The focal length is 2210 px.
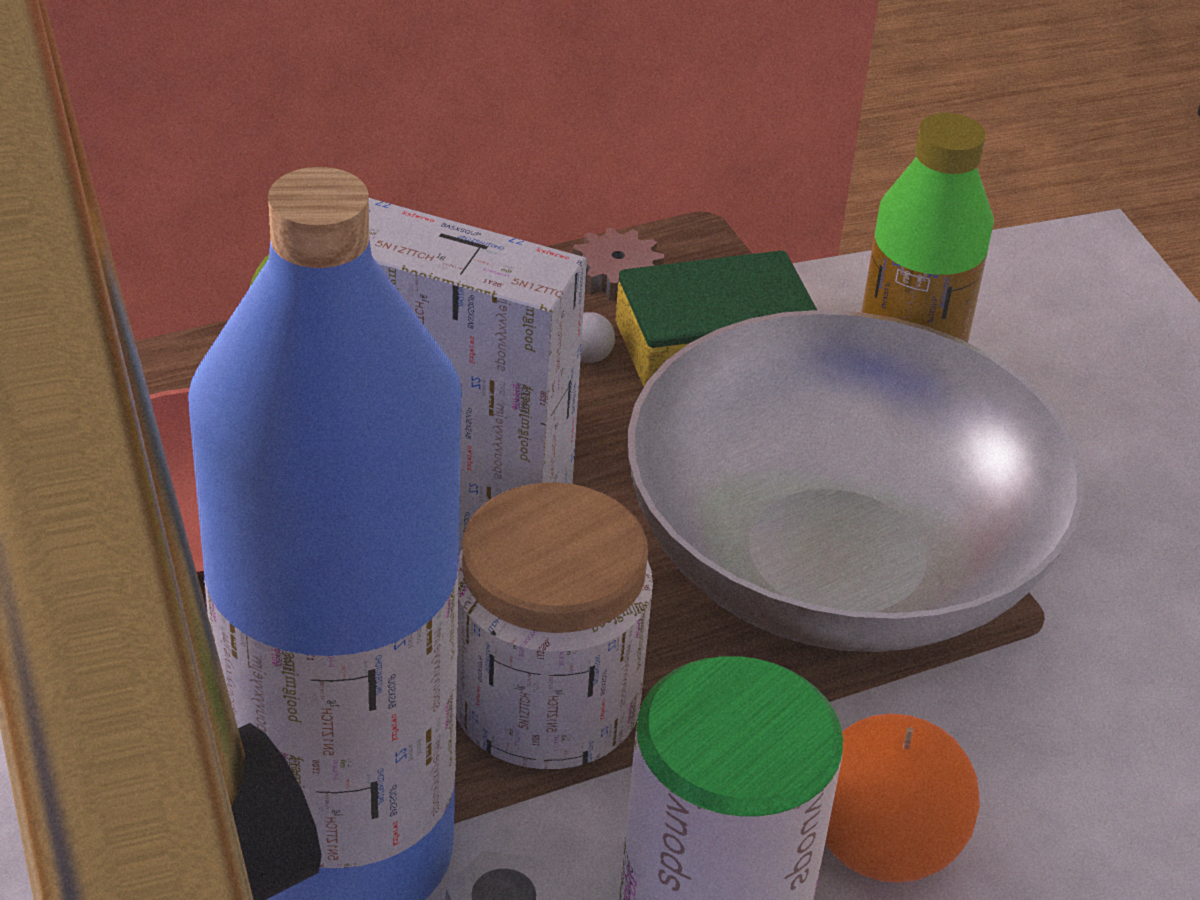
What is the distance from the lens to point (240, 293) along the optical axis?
148.8 centimetres

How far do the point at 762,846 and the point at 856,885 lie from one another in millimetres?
113

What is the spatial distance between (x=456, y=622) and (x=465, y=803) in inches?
5.30

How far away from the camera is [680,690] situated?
2.609ft

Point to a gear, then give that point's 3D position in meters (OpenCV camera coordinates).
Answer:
[614, 258], at (0.008, -0.099, 1.144)

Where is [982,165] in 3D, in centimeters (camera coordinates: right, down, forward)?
(41.4, -30.8, 238.8)

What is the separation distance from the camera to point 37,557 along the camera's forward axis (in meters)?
0.45

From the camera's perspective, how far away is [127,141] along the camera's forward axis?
1.38m

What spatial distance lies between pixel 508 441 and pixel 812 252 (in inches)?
30.83

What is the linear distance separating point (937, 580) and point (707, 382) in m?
0.14

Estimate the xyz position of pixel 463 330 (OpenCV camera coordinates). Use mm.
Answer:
(-53, -47, 861)

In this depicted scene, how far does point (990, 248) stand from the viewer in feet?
3.91

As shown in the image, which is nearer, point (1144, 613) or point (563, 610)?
point (563, 610)

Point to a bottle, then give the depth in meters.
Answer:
[337, 540], 0.700 meters

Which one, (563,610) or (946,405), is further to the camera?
(946,405)

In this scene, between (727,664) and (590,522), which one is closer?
(727,664)

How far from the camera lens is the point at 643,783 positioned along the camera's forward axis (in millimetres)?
783

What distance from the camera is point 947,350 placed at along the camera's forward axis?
1.03 metres

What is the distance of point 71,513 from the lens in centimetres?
45.5
